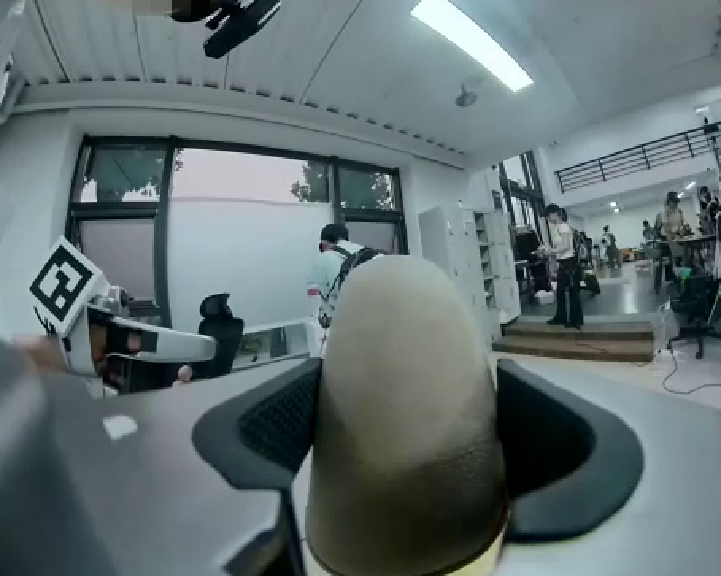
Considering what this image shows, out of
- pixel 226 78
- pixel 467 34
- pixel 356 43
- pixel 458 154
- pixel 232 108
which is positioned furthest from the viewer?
pixel 458 154

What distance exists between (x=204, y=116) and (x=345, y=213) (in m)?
1.709

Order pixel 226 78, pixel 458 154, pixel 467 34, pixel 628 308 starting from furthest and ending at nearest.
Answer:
1. pixel 458 154
2. pixel 628 308
3. pixel 226 78
4. pixel 467 34

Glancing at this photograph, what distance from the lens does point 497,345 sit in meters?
2.704

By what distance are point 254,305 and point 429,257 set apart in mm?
1909

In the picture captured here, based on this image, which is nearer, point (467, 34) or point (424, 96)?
point (467, 34)

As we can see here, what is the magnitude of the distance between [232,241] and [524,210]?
5837mm

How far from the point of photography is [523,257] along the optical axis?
12.004 ft

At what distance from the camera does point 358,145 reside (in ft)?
7.970

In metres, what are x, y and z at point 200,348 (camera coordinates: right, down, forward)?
(-0.162, 0.065, 0.233)

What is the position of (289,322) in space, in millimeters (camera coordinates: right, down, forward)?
(-692, 348, 2405)

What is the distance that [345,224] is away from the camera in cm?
271.7

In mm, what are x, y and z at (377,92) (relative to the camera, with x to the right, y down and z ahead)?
(90, -1858, 1846)

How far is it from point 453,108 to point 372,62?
113.7 centimetres

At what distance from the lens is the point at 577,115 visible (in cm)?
168.8

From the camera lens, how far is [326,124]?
215.5 cm

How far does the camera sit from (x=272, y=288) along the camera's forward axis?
7.687ft

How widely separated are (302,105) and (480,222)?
8.412 feet

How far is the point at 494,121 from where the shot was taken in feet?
7.262

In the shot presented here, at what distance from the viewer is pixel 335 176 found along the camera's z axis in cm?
260.2

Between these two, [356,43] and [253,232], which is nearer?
[356,43]

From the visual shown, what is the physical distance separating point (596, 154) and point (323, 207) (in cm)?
616.0

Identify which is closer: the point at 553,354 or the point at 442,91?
the point at 442,91
